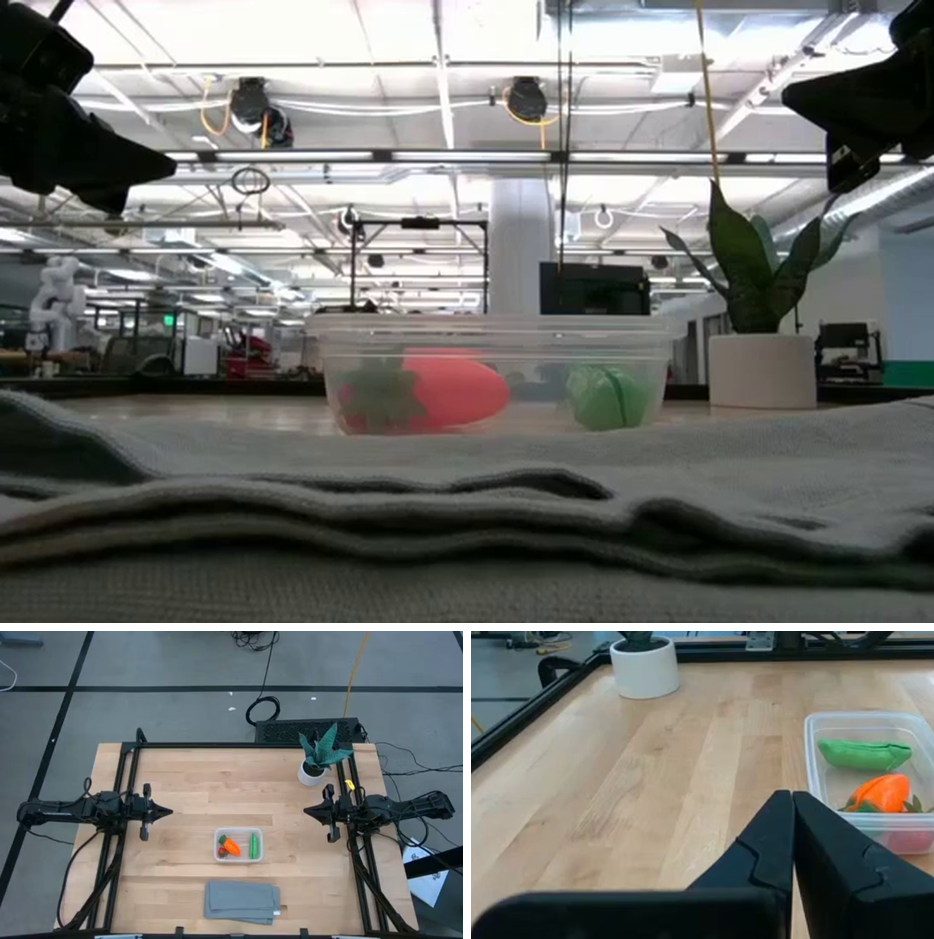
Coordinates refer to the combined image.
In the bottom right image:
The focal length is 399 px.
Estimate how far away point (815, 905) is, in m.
0.08
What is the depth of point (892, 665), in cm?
67.9
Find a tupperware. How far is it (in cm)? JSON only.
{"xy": [888, 779], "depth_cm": 34.6}
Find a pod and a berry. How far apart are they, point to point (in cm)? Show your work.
Pod: at (866, 749), depth ≈ 40.4 cm
Berry: at (902, 840), depth ≈ 29.8 cm
Difference across the image ≈ 6.7 cm
Depth difference = 40.4 - 29.8 = 10.6 cm
Straight-line distance = √(difference across the image² + depth difference²) = √(6.7² + 10.6²) = 12.5 cm
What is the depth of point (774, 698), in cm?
58.0
